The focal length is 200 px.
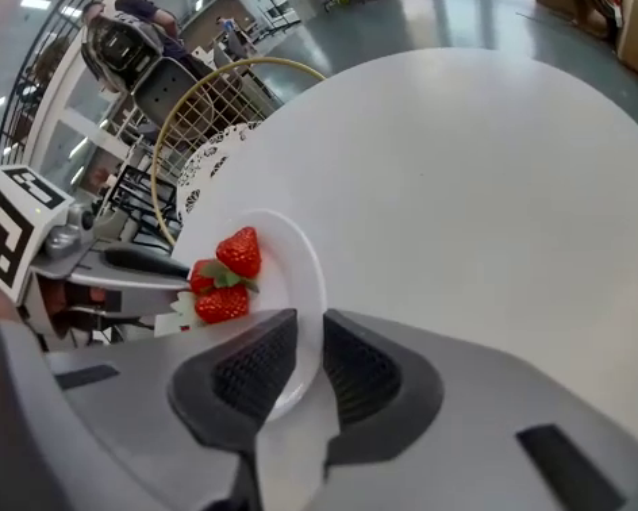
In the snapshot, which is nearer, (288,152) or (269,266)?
(269,266)

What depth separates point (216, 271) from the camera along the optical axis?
0.138 meters

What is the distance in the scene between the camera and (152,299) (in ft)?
0.439

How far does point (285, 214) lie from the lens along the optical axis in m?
0.165

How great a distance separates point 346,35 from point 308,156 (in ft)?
9.644

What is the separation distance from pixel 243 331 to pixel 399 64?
261 millimetres

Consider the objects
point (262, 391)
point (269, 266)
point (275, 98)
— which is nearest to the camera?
point (262, 391)

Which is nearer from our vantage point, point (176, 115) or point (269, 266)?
point (269, 266)

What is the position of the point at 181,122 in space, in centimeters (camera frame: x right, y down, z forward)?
(-38.4, -35.5, 41.9)

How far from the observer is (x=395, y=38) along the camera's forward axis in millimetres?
1245

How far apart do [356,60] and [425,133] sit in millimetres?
2184

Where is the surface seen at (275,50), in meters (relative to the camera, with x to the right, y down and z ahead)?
(-0.758, -3.550, 2.431)

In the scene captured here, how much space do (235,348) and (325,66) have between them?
2477 millimetres

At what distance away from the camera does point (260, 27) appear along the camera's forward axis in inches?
106.73

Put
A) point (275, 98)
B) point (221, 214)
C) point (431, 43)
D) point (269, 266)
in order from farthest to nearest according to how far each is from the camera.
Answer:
point (275, 98) > point (431, 43) > point (221, 214) > point (269, 266)

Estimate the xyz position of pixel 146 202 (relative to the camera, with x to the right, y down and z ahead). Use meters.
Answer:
(-2.032, -0.546, 1.897)

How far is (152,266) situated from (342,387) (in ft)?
0.649

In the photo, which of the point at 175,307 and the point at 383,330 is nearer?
the point at 383,330

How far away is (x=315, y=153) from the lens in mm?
168

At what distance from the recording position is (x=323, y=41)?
178.1 centimetres

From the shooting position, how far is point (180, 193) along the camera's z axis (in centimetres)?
46.7

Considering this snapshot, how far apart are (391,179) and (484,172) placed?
0.059 meters

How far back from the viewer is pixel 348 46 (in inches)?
59.70
